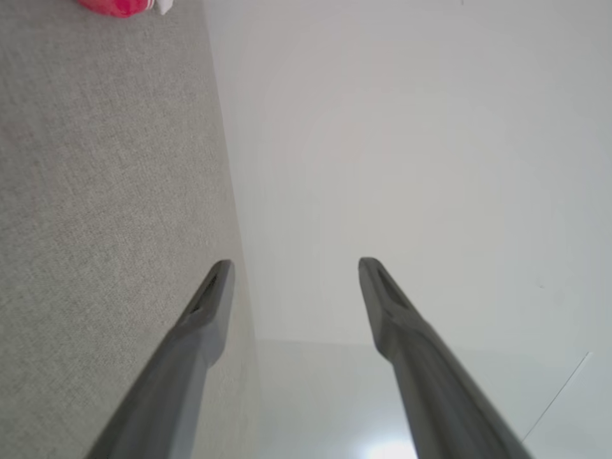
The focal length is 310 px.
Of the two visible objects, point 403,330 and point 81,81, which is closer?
point 403,330

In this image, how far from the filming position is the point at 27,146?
4.73 inches

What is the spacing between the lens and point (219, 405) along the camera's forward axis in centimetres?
33.0

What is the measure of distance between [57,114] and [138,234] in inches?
3.12

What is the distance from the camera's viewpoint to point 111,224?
0.17 metres

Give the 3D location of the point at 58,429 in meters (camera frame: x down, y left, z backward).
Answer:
(0.097, 0.119, -0.143)

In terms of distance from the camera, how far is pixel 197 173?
268 millimetres

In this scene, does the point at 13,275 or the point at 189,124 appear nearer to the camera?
the point at 13,275

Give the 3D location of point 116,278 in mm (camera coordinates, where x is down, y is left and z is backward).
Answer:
(28, 107, -172)

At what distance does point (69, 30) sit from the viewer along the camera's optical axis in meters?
0.14

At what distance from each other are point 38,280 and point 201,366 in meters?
0.11

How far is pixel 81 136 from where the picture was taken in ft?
0.48

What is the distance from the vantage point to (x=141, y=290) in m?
0.19

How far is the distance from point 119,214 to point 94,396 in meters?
0.10

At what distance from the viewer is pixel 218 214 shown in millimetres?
319

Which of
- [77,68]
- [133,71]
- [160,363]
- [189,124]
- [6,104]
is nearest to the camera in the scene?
[160,363]

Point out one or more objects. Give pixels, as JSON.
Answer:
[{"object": "garment", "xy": [115, 6]}]

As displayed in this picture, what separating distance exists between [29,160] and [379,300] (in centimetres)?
14.7
